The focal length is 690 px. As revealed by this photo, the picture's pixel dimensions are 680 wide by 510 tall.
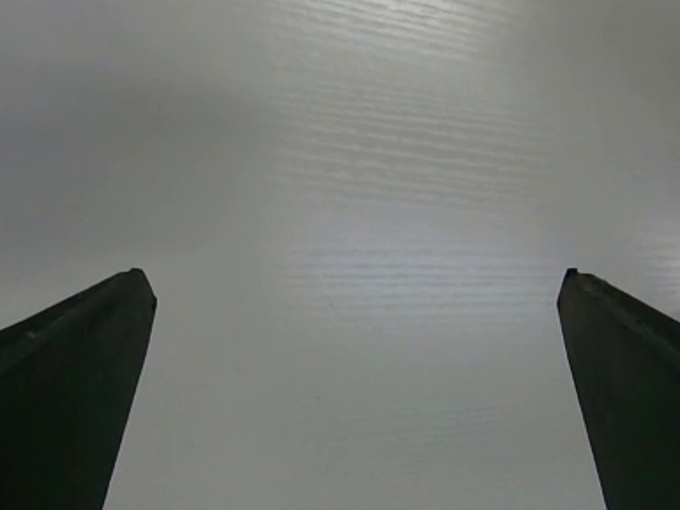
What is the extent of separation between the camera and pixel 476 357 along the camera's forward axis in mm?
328

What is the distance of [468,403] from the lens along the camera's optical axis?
0.338 meters

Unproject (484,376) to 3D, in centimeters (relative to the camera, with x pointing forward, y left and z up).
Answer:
(33.4, -7.0, -5.8)

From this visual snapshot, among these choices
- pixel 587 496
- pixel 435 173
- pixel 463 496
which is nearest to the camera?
pixel 435 173

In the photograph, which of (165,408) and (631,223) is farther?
(631,223)

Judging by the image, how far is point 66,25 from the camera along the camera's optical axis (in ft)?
0.728

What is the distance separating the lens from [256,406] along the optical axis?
0.303 meters

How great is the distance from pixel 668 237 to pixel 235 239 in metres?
0.212

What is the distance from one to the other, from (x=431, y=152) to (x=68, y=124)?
0.135 m

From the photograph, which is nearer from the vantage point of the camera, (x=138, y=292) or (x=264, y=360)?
(x=138, y=292)

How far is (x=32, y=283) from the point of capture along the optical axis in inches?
9.97

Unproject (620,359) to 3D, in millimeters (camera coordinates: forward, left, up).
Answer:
(113, -46, -17)

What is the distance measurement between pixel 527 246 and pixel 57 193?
0.195m

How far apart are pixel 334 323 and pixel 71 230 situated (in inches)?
4.36

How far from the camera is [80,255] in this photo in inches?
10.00

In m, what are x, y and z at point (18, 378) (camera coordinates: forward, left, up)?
(0.101, 0.045, -0.017)

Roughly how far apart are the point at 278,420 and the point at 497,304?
0.364ft

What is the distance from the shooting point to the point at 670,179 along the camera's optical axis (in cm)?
31.8

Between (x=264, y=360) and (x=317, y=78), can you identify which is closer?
(x=317, y=78)

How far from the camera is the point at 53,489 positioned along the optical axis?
0.113 meters

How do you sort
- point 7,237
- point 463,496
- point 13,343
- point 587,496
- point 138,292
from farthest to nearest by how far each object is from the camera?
point 587,496, point 463,496, point 7,237, point 138,292, point 13,343

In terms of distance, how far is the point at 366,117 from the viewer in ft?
0.862

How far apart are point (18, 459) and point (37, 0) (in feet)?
0.542
